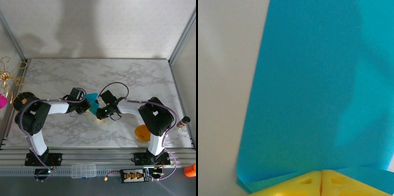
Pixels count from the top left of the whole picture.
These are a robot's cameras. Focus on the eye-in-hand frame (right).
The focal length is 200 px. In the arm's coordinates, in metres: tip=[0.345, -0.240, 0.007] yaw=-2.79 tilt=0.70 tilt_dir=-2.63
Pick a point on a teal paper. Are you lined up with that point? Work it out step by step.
Teal paper: pixel (339, 84)
Where the gripper would land if lowered straight down: (320, 180)
Gap right in the picture ≈ 0.007 m
Gap up in the picture ≈ 0.046 m
Picture right, in the arm's axes = (cos(yaw), sin(yaw)) = (cos(-2.79), sin(-2.79)) = (-0.939, -0.344)
Picture up, in the arm's axes = (-sin(yaw), cos(yaw)) = (0.344, -0.939)
Move = gap right × picture right + gap up × picture up = 0.007 × (-0.939, -0.344) + 0.046 × (0.344, -0.939) = (0.009, -0.046) m
New position = tip + move = (0.345, -0.240) + (0.009, -0.046) = (0.354, -0.286) m
Length of the move = √(0.009² + (-0.046)²) = 0.047 m
Lined up (within 0.02 m)? 0.047 ≥ 0.02, so no
